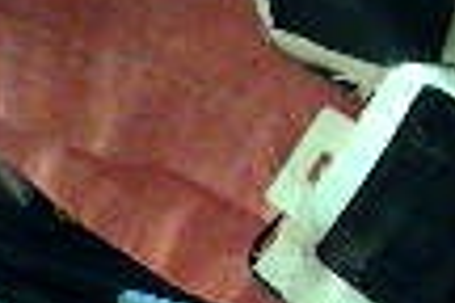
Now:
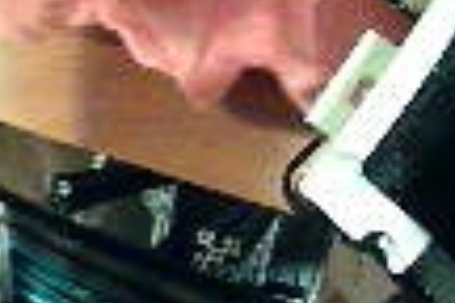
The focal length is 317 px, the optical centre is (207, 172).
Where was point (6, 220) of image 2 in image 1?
out of view
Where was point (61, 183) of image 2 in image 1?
out of view
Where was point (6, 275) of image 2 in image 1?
out of view
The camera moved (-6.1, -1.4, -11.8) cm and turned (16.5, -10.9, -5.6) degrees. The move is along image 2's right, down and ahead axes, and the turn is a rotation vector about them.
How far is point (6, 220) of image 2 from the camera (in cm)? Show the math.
In image 1: out of view, so can't triangulate
Depth by eye ≈ 39.5 cm
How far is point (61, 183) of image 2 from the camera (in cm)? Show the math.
In image 1: out of view, so can't triangulate
Depth by eye ≈ 40.4 cm
